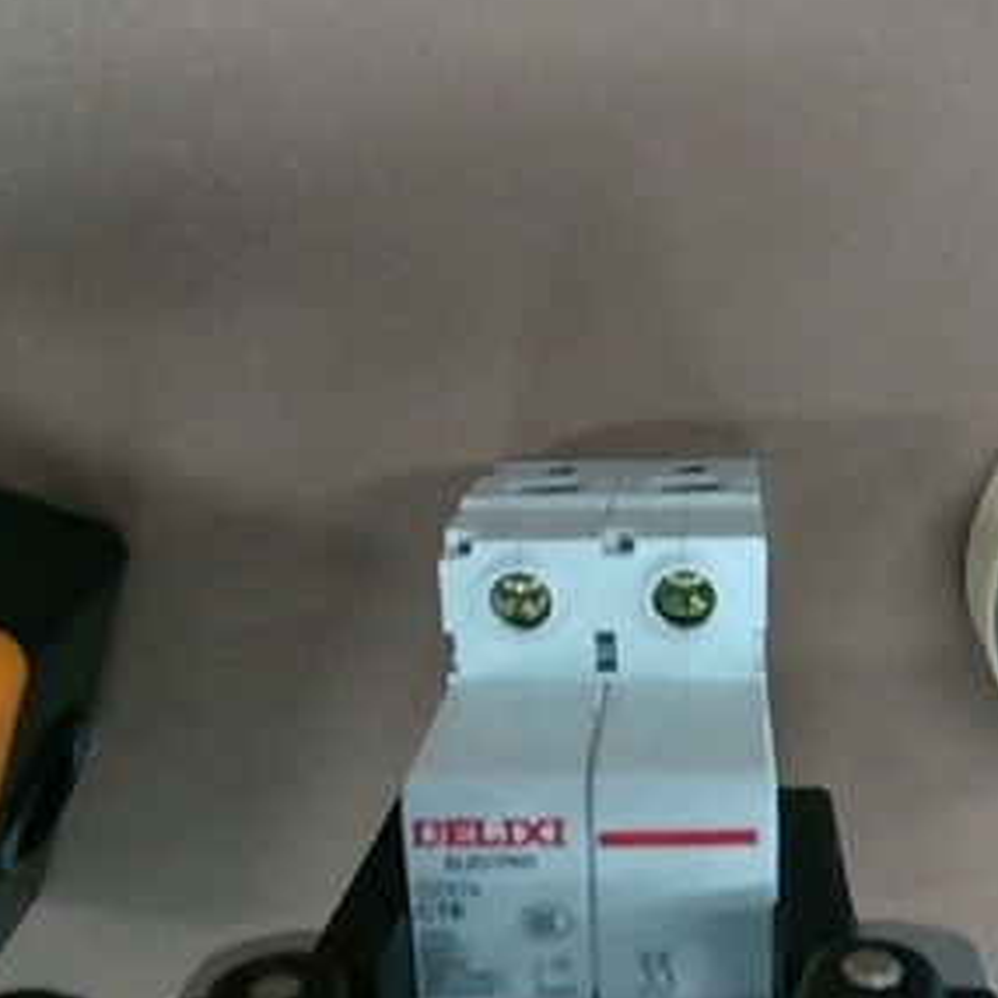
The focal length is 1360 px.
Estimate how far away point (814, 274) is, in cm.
17.8
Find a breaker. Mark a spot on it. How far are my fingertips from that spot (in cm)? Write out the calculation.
Where the fingertips would meet: at (609, 863), depth ≈ 16.4 cm
Breaker: at (593, 782), depth ≈ 13.2 cm
Ahead = object depth - fingertip depth = 13.2 - 16.4 = -3.2 cm
Right of the fingertips ≈ 0.1 cm
Down from the fingertips ≈ -1.9 cm
Straight-line distance = √(ahead² + right² + down²) = √((-3.2)² + 0.1² + (-1.9)²) = 3.7 cm
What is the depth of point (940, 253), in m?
0.177
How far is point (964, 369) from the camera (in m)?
0.182
